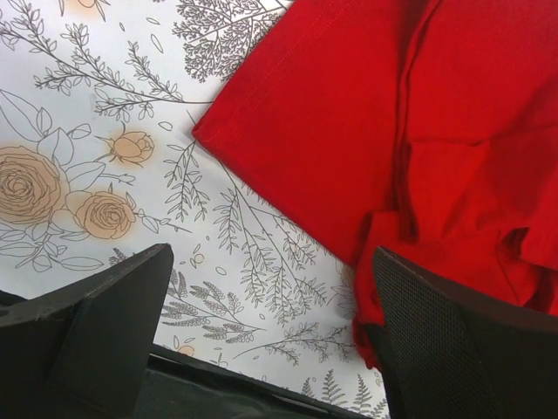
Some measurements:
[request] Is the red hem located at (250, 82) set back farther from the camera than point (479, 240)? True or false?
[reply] false
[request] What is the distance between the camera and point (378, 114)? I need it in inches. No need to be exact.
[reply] 8 inches.
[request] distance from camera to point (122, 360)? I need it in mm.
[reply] Depth: 103 millimeters.
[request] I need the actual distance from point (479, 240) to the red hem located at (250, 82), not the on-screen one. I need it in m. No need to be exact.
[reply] Roughly 0.20 meters.
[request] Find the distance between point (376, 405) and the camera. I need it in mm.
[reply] Close to 300 millimeters.
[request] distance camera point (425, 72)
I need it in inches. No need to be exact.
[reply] About 8 inches.
